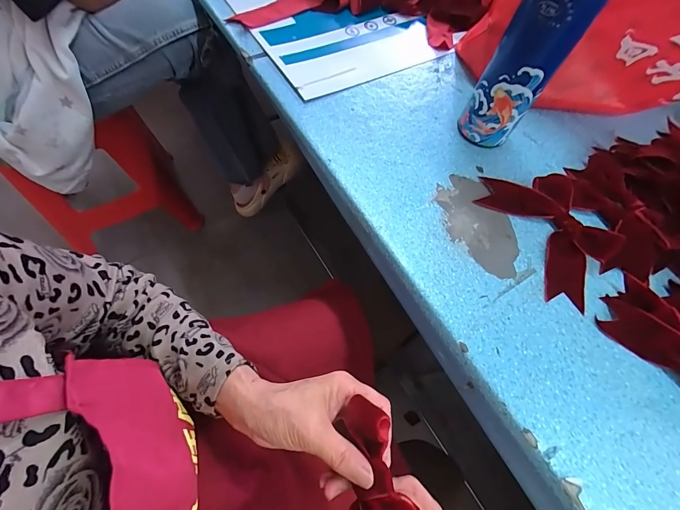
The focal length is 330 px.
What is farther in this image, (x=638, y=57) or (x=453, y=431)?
(x=453, y=431)

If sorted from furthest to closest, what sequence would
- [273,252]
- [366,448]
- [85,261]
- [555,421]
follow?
[273,252], [85,261], [555,421], [366,448]

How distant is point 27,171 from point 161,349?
20.04 inches

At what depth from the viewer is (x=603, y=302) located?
0.33 meters

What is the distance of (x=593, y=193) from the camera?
373 millimetres

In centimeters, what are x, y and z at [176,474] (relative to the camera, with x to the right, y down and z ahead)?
(-11.7, 15.7, 23.4)

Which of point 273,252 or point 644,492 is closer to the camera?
point 644,492

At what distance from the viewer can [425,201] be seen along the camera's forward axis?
14.24 inches

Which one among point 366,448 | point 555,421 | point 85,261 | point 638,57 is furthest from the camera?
point 638,57

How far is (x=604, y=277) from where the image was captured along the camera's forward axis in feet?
1.11

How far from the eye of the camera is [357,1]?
1.575ft

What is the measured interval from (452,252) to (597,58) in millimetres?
307

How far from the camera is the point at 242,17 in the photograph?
46.0 cm

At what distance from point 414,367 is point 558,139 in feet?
2.14

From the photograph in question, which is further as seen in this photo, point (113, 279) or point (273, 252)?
point (273, 252)

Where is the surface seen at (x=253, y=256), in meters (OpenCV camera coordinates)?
(-0.350, 0.005, 1.327)

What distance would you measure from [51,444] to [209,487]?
0.494 ft

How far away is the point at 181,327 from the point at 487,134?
392 mm

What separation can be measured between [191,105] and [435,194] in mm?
791

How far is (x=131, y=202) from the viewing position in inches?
34.60

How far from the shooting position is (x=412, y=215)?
35.1cm

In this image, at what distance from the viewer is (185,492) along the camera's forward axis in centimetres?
23.5

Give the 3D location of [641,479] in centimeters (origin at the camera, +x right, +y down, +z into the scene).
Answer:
(24.1, 18.0, 26.3)
